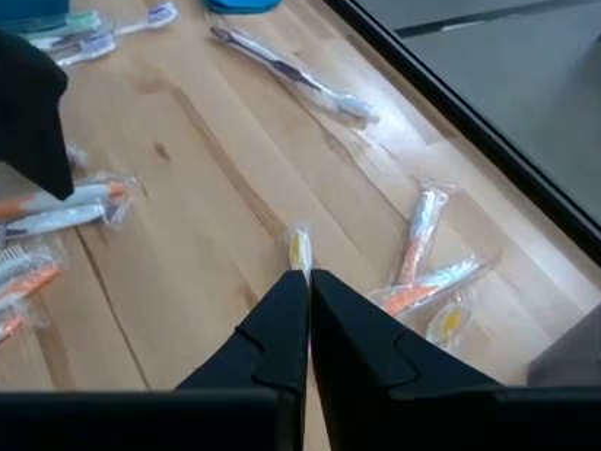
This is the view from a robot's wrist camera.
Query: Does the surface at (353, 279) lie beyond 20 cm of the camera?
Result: Yep.
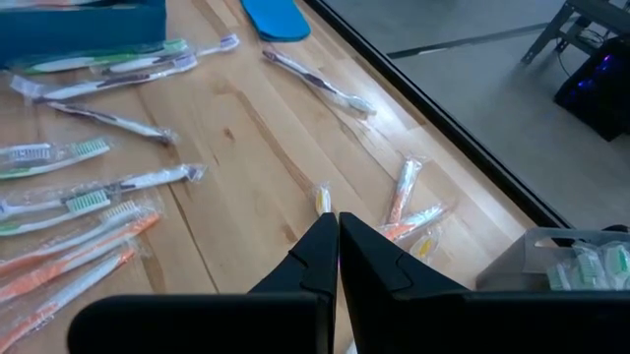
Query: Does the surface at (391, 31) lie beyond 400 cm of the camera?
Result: Nope.
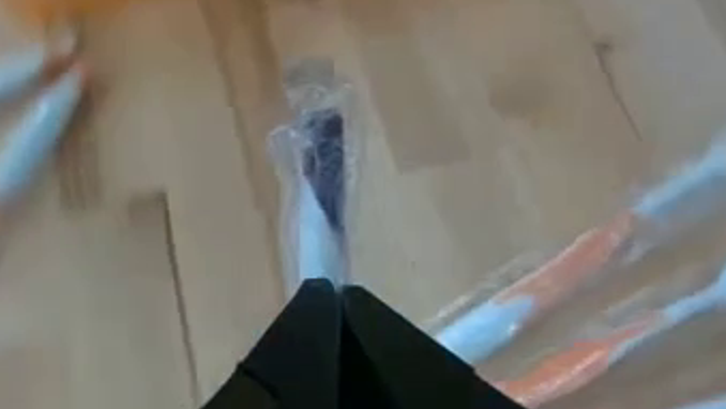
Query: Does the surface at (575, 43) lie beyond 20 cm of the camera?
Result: Yep.
